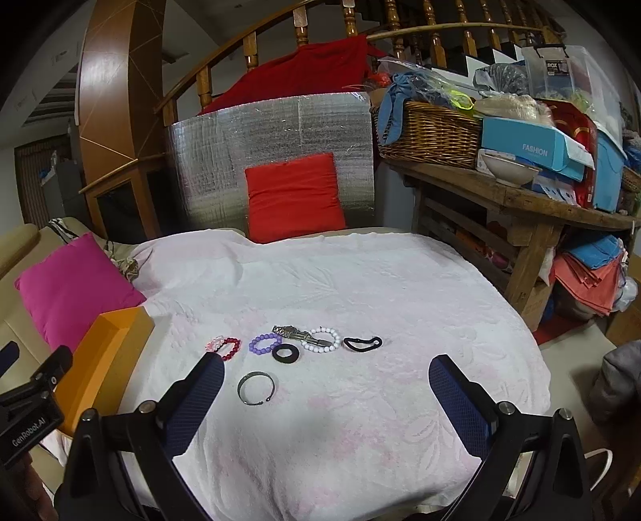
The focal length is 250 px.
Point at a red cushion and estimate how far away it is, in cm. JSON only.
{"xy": [294, 198], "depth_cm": 98.1}
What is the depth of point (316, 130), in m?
0.969
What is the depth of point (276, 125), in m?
0.940
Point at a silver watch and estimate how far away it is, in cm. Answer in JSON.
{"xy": [289, 332], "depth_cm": 45.5}
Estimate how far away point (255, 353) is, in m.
0.418
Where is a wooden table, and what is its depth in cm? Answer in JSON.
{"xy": [521, 209], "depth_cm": 38.9}
